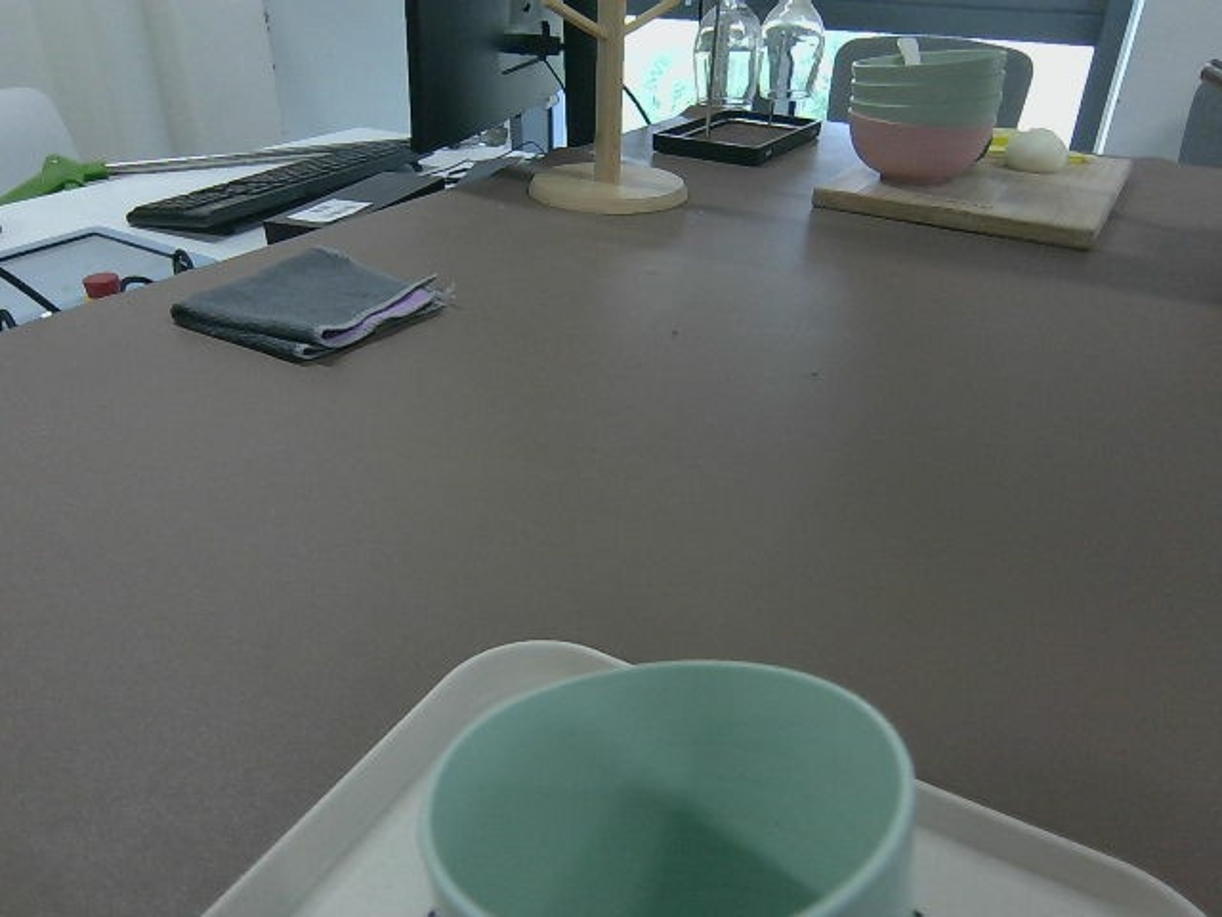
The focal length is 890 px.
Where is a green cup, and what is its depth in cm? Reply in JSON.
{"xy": [669, 788], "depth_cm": 16.4}
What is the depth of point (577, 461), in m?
0.414
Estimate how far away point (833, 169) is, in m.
0.949
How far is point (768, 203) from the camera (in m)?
0.819
